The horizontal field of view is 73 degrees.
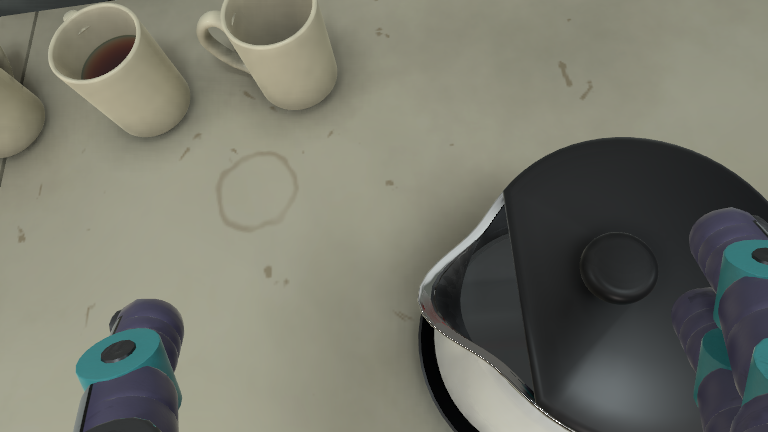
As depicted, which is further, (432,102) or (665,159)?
(432,102)

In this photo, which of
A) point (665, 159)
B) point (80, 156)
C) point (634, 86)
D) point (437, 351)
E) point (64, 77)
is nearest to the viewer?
point (665, 159)

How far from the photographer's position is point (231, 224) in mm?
455

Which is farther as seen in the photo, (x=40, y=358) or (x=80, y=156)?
(x=80, y=156)

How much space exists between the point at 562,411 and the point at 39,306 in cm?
45.3

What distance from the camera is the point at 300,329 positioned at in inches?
16.38

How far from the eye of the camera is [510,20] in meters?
0.496

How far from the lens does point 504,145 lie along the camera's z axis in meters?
0.451

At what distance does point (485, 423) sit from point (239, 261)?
0.814ft

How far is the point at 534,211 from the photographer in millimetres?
198

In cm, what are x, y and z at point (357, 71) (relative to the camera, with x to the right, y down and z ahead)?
(-2.5, -13.9, 49.6)

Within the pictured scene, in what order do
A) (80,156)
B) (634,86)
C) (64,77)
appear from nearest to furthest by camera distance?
(64,77)
(634,86)
(80,156)

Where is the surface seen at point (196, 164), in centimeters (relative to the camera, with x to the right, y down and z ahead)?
(-17.5, -4.8, 48.1)

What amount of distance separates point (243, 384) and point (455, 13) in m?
0.391

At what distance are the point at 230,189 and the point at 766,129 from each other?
1.514 ft

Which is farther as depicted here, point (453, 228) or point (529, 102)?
point (529, 102)

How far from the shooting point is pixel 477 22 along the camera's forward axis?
0.499 meters

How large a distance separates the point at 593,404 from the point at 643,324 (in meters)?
0.032

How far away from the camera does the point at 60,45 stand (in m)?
0.432

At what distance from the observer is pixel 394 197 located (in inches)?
17.57

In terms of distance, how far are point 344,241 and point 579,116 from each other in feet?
0.764

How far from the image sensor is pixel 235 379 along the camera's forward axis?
1.340ft

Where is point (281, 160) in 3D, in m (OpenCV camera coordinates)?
(-0.094, -0.051, 0.472)
